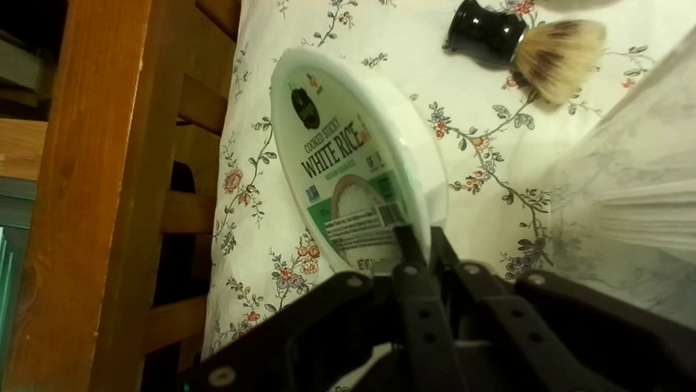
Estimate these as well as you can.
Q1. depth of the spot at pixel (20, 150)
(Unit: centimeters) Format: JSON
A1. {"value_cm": 31.6}

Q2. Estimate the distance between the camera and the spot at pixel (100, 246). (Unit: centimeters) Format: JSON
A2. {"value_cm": 24.2}

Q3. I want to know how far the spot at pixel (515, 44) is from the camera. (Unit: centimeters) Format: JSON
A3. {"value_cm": 27.8}

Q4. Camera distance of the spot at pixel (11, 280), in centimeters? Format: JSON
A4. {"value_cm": 30.2}

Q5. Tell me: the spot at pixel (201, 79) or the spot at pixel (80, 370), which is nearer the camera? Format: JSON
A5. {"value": "spot at pixel (80, 370)"}

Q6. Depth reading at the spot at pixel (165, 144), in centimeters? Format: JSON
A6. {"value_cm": 28.3}

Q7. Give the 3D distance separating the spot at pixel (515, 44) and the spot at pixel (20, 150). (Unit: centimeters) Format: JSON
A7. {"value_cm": 38.4}

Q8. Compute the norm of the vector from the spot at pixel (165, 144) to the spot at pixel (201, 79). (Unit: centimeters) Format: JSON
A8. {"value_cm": 8.2}

